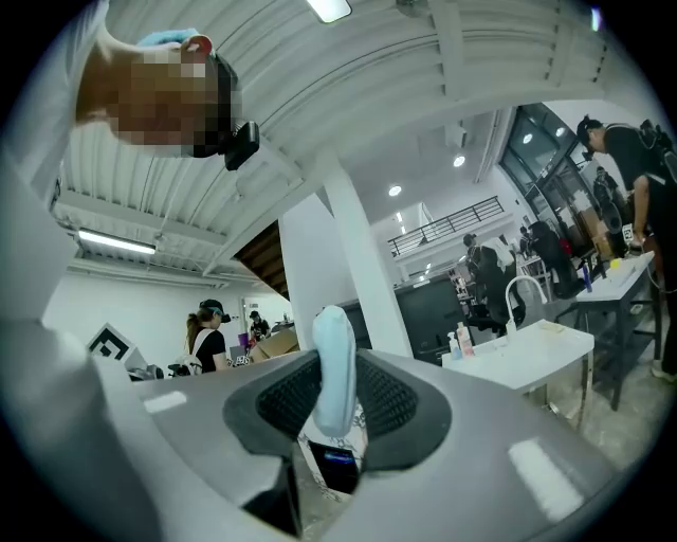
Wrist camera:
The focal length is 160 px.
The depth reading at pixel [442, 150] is 12.9 feet.
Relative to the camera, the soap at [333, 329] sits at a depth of 0.3 feet.
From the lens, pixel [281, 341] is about 5.5 feet away.
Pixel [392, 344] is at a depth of 3.0 feet.
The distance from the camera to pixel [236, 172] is 4.6 feet.
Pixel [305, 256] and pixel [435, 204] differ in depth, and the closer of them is pixel [305, 256].
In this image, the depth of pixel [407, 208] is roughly 21.1 feet.
